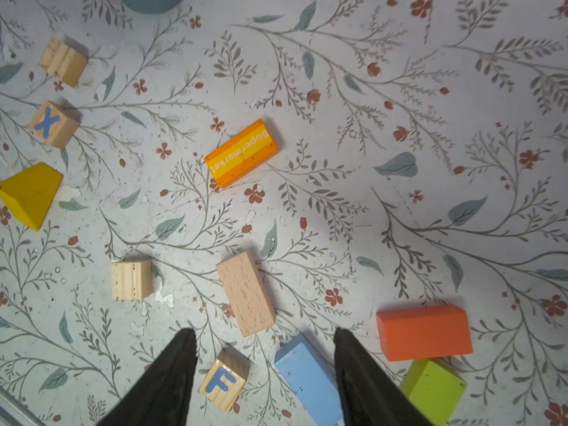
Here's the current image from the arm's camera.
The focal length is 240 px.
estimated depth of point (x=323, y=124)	0.207 m.
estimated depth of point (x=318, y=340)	0.207 m.
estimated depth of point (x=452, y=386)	0.187 m.
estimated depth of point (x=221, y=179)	0.196 m.
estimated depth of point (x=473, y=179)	0.203 m.
